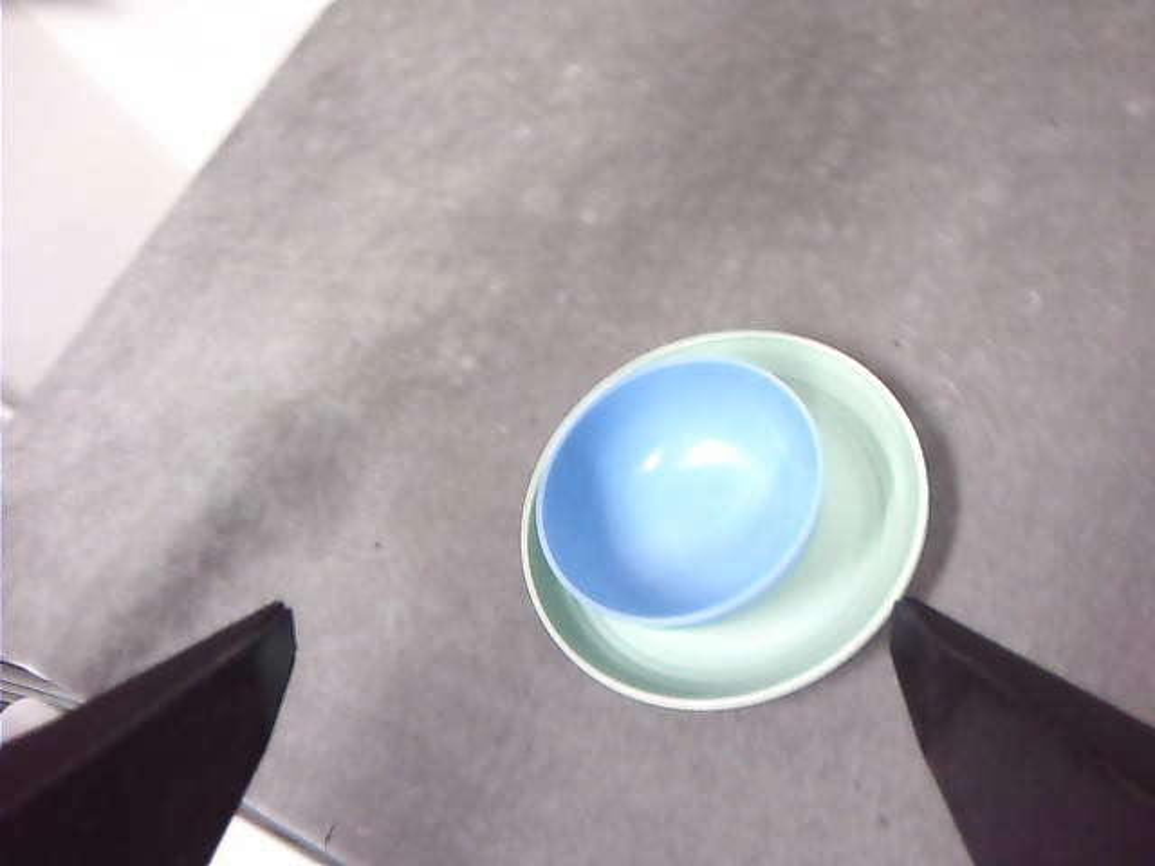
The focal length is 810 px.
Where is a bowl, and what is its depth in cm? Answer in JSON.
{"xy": [683, 488], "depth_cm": 43.2}
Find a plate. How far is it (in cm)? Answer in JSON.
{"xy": [867, 524], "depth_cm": 38.1}
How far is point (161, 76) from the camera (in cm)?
125.2
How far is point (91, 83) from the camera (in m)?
1.307
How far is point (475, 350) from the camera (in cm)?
54.8
